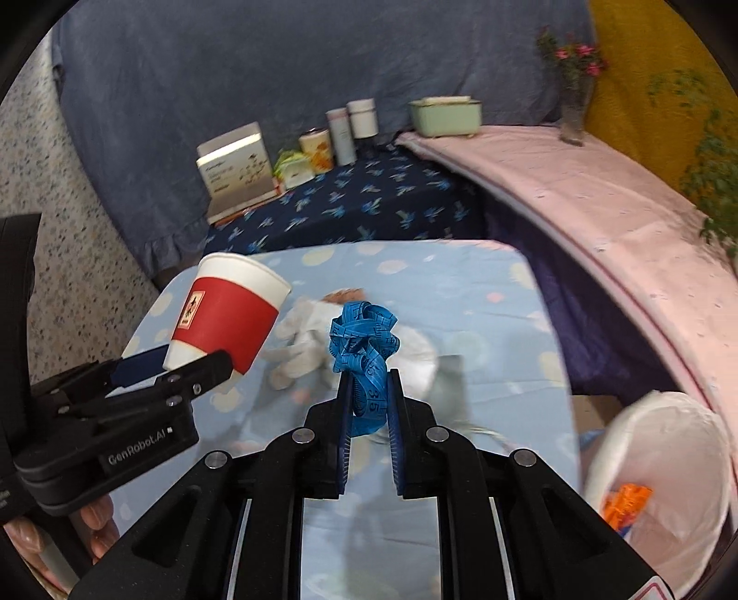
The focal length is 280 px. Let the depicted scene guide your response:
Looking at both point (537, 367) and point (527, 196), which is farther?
point (527, 196)

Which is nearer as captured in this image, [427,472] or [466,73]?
[427,472]

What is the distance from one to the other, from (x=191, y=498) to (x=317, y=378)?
0.24 m

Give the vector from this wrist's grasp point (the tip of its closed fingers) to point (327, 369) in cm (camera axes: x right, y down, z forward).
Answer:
(-4.6, 2.5, 16.1)

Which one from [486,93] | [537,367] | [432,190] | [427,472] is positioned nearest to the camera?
[427,472]

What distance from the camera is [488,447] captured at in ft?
0.69

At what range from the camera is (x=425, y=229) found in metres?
0.70

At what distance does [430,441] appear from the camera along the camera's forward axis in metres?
0.07

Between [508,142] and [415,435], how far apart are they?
865mm

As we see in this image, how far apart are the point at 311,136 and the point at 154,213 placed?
55.5cm

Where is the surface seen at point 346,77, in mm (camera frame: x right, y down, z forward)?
(-75, -705, 653)

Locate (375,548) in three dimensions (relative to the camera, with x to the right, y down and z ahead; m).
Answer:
(0.004, 0.186, 0.166)

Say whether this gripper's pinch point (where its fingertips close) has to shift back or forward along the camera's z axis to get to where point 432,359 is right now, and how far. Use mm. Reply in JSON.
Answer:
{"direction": "forward", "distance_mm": 120}

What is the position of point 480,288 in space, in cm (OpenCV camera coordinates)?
(13.5, -2.7, 33.4)

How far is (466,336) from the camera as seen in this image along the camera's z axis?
29.1cm

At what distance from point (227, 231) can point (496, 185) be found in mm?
632

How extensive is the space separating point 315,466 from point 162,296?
594mm

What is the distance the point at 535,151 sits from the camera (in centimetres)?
59.8

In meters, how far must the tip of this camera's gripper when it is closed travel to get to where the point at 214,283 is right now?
0.12

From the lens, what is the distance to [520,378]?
0.24m

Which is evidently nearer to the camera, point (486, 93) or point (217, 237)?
point (217, 237)

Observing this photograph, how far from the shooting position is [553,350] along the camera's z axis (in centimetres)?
26.0

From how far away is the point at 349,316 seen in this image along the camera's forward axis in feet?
0.42

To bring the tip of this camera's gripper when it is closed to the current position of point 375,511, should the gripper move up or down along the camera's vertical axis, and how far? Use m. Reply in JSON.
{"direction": "down", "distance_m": 0.125}

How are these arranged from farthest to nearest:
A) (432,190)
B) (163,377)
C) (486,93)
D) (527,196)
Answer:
(486,93) → (432,190) → (527,196) → (163,377)

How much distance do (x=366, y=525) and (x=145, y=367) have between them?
0.665ft

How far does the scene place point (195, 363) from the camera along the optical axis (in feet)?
0.42
